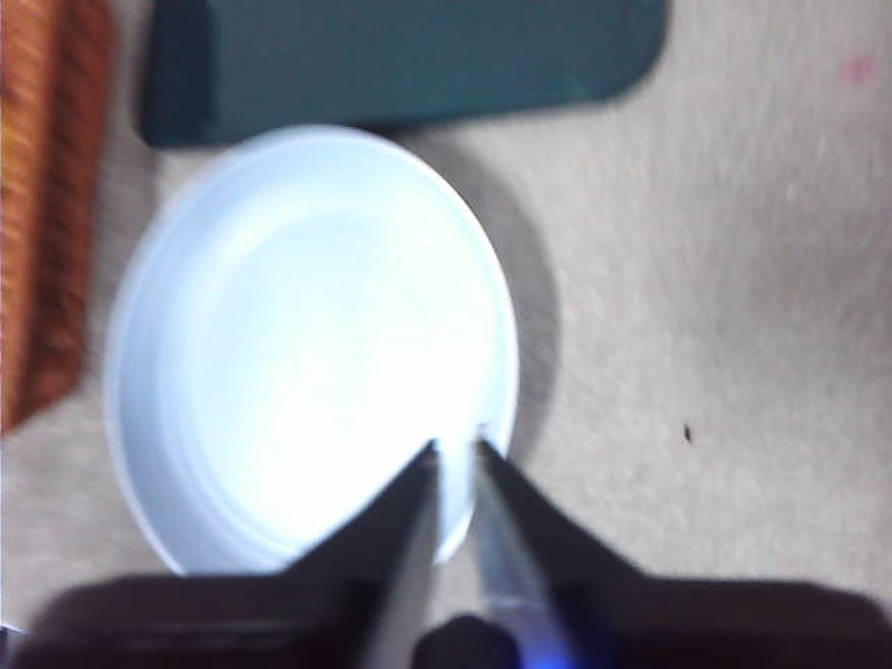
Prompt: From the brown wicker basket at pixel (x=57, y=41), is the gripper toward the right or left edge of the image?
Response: Right

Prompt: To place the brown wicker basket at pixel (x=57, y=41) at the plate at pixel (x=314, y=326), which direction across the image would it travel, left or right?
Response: Right

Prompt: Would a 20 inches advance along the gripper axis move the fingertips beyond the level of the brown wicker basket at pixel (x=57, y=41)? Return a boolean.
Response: True

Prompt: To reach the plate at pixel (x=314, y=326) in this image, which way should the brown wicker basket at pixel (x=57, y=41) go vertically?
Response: Down

